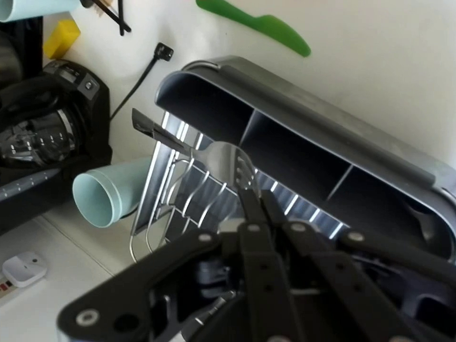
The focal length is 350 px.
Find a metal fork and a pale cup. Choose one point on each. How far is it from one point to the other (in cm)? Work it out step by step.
Metal fork: pixel (222, 159), depth ≈ 19.1 cm
Pale cup: pixel (110, 193), depth ≈ 49.5 cm
Offset across the image ≈ 13.8 cm
Depth offset = 49.5 - 19.1 = 30.4 cm
Total distance = √(offset across the image² + depth offset²) = √(13.8² + 30.4²) = 33.4 cm
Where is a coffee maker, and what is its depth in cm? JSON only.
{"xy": [29, 137], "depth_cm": 57.7}
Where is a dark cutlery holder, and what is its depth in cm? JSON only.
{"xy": [376, 142], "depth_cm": 30.5}
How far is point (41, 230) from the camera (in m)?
0.713
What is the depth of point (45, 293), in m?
0.617
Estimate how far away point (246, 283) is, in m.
0.091
